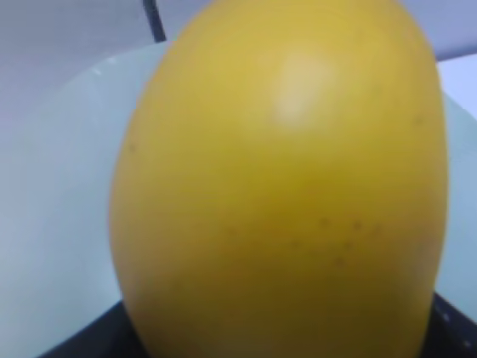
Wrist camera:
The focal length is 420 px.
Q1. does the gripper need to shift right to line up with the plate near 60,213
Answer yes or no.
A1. No

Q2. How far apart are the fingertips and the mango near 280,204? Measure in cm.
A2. 6.5

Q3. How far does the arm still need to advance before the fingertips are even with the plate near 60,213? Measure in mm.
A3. 42

